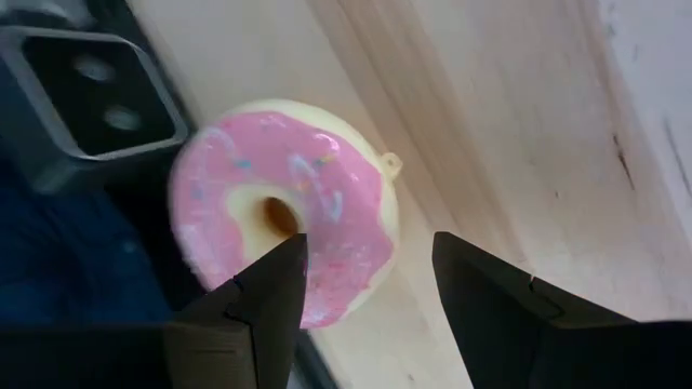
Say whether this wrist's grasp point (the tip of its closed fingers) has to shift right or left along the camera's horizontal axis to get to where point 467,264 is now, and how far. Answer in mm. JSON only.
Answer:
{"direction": "right", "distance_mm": 18}

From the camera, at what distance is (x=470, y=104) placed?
0.359 ft

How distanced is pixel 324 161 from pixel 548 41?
72mm

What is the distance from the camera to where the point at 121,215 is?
1.464 ft

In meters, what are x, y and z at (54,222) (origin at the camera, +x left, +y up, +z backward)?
(0.356, -0.037, -0.427)

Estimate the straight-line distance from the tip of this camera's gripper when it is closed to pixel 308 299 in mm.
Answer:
27

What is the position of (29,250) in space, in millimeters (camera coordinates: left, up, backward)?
(371, -69, -410)

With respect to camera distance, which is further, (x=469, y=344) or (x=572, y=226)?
(x=572, y=226)

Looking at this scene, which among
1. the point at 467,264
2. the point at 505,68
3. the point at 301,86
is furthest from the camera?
the point at 301,86

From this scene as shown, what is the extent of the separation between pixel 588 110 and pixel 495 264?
0.185 feet

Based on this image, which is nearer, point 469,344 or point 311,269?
point 469,344

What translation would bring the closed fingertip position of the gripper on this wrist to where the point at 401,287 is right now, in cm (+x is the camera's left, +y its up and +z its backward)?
(-1.1, -1.8, -2.6)

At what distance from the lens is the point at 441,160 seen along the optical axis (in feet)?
0.383

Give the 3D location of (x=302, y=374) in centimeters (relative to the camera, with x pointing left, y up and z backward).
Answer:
(2.0, -8.5, -16.3)

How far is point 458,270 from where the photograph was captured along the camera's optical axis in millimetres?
87

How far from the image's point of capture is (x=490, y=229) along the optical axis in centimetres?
11.9

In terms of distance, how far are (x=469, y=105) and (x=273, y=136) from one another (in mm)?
61

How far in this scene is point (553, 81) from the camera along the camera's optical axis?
101 millimetres

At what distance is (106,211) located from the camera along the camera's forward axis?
0.439 metres

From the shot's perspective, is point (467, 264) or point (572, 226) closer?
point (467, 264)

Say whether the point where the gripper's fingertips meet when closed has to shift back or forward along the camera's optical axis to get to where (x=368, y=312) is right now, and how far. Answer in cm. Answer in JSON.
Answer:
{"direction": "forward", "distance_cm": 3.3}

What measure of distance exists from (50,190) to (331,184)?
8.5 cm

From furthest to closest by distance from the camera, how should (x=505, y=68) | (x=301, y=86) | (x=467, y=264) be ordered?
(x=301, y=86), (x=505, y=68), (x=467, y=264)

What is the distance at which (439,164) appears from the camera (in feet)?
0.386

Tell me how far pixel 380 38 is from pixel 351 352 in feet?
0.409

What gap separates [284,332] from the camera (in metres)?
0.081
